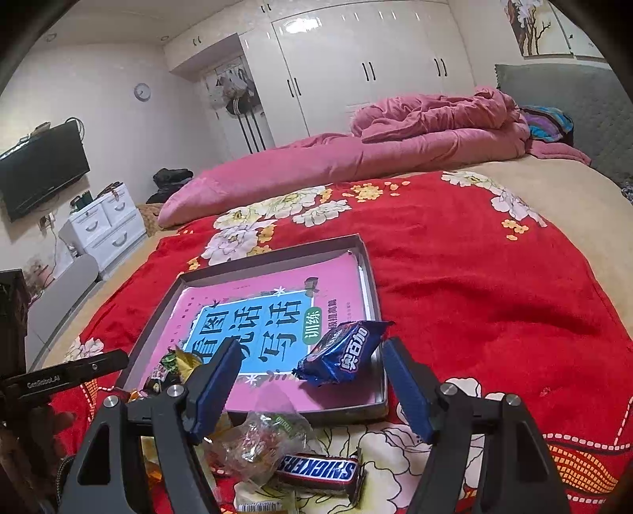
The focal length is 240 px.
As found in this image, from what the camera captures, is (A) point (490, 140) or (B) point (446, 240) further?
(A) point (490, 140)

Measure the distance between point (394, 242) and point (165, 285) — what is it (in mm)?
416

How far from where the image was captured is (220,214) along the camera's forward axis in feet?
2.13

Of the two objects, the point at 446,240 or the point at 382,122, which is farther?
the point at 382,122

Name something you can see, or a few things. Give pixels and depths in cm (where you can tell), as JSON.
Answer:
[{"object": "pink duvet", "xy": [356, 158], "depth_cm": 60.3}, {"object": "blue snack packet", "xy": [344, 352], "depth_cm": 16.2}, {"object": "clear packet", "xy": [261, 435]}]

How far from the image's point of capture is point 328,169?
0.62 m

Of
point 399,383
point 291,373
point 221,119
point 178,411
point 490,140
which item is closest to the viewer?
point 178,411

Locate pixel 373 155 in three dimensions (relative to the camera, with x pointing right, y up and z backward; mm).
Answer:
(162, 330, -590)

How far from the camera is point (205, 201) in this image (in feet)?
2.29

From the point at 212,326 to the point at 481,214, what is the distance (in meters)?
0.42

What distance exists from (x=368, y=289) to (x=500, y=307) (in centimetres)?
14.3

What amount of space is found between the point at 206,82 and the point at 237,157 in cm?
131.6

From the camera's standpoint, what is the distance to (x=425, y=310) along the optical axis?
21.8 cm

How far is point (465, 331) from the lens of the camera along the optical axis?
18.9cm

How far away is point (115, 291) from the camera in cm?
45.9

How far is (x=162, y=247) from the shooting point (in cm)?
57.1

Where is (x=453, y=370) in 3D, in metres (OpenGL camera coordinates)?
(0.112, -0.075, -0.160)

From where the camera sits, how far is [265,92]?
6.663 ft
